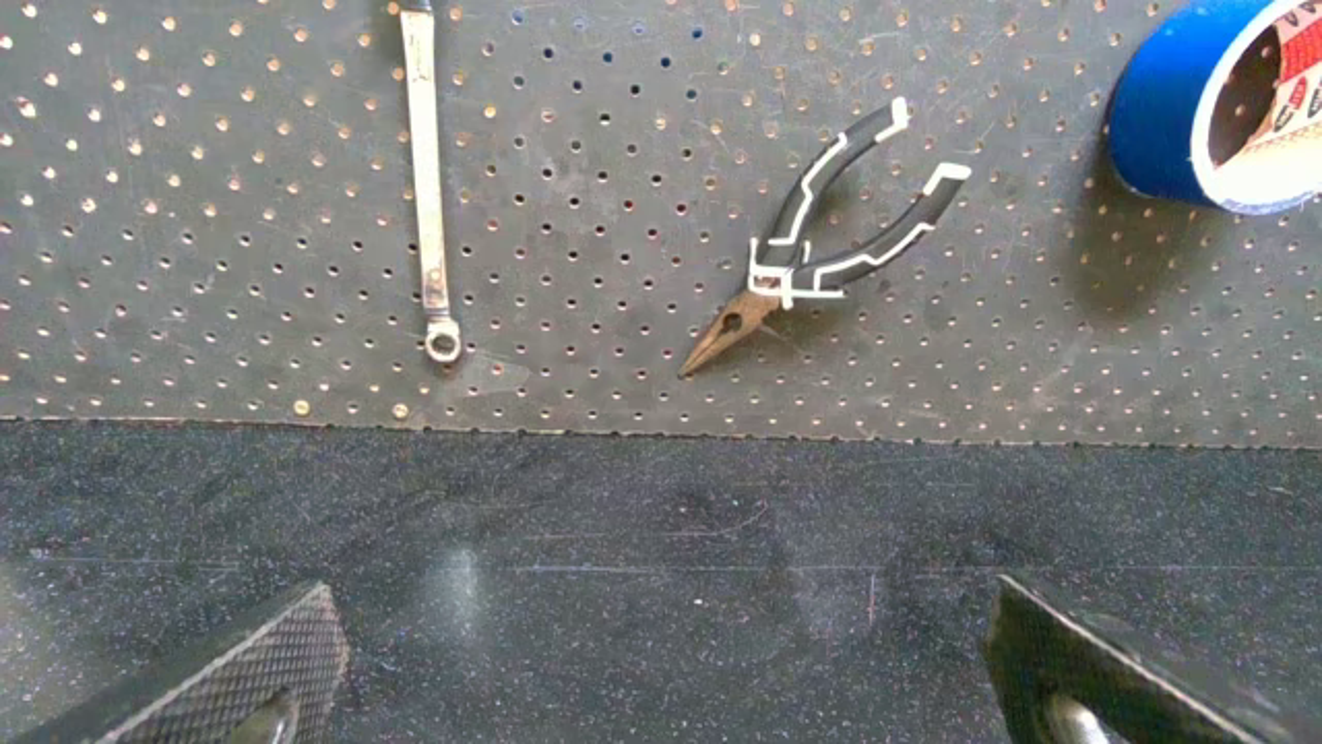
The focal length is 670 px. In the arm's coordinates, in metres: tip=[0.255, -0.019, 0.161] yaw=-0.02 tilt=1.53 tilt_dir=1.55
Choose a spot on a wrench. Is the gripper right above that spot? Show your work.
Wrench: at (426, 187)
Going straight down, the gripper lands: below the image
Offset right in the image ≈ -0.118 m
Offset up in the image ≈ 0.236 m
Image right, in the arm's axes = (cos(yaw), sin(yaw)) = (cos(-0.02), sin(-0.02)) = (1.000, -0.020)
Image up, in the arm's axes = (-sin(yaw), cos(yaw)) = (0.020, 1.000)
Move = offset right × image right + offset up × image up = -0.118 × (1.000, -0.020) + 0.236 × (0.020, 1.000) = (-0.113, 0.238) m
New position = tip + move = (0.255, -0.019) + (-0.113, 0.238) = (0.142, 0.219) m
Distance to move = √((-0.113)² + 0.238²) = 0.263 m
Lined up (within 0.02 m)? 0.263 ≥ 0.02, so no
